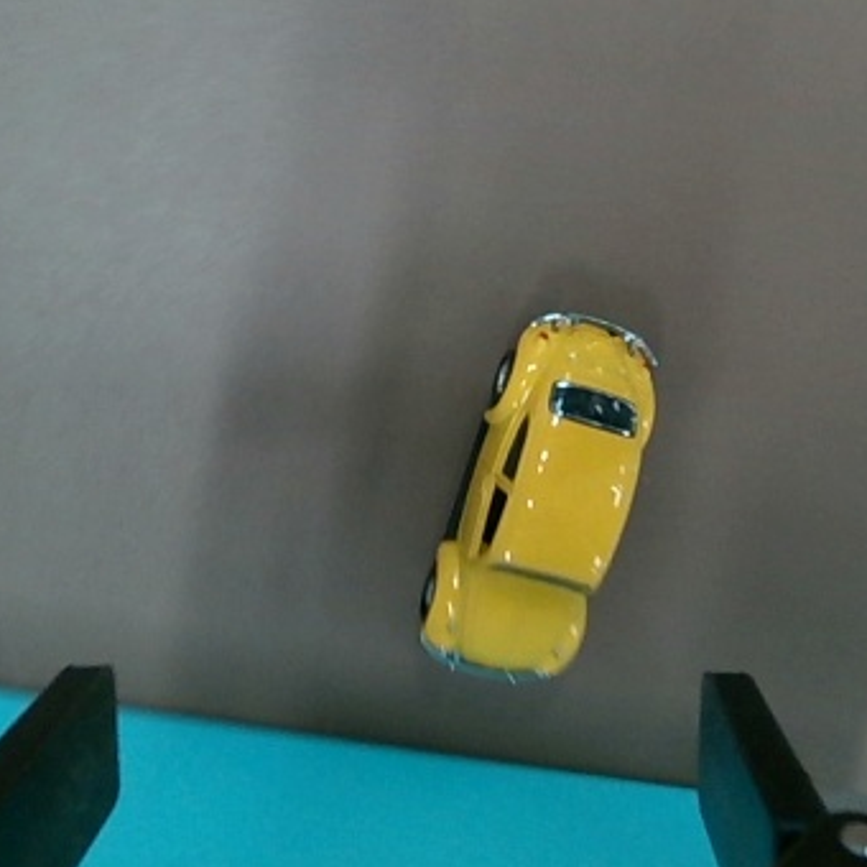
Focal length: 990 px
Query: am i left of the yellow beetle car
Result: Yes
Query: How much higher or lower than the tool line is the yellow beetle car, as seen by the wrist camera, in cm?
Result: Should be 0.9 centimeters up.
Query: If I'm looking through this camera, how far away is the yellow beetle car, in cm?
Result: Roughly 26.3 centimeters from the viewpoint.
